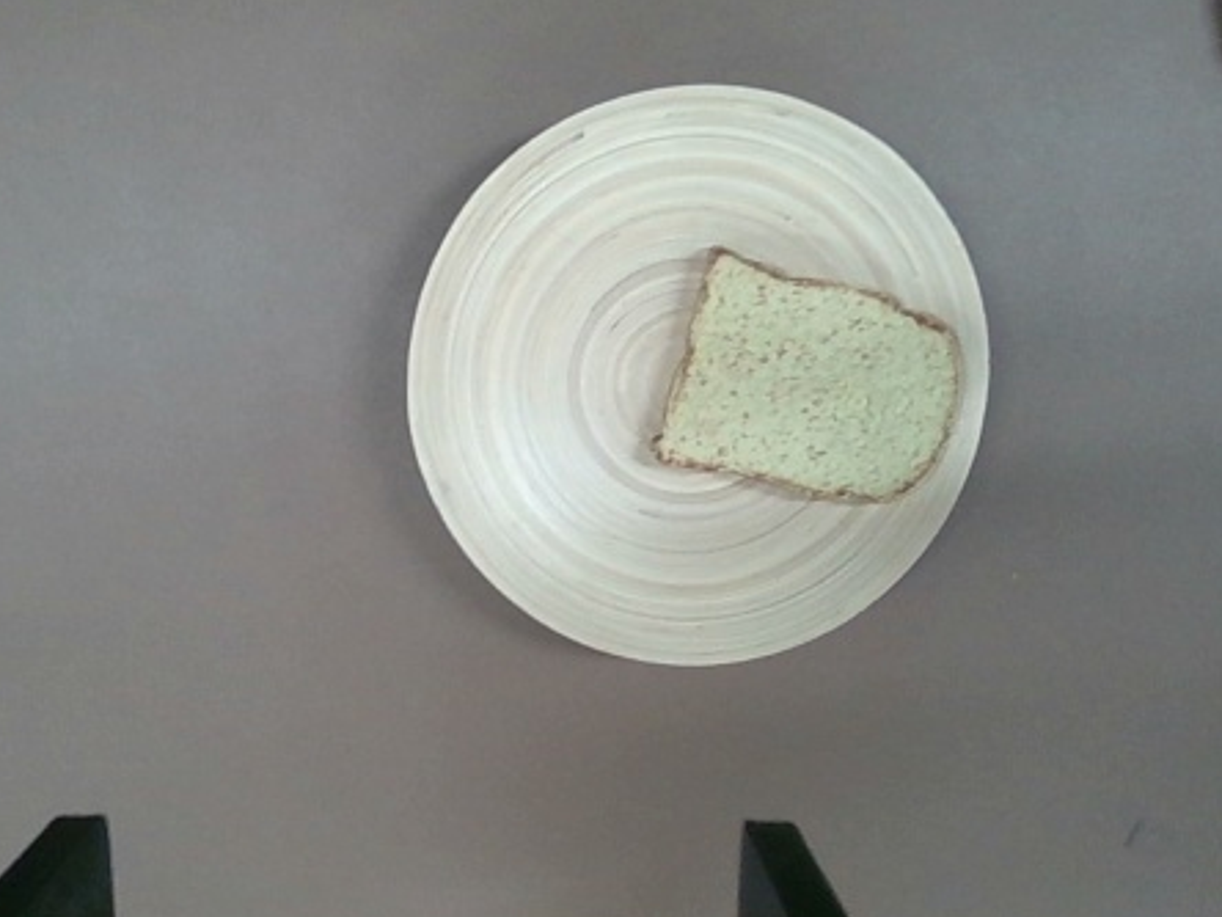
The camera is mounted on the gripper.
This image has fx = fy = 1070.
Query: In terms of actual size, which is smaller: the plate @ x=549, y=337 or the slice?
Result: The slice
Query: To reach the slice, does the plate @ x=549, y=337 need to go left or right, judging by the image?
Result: Right
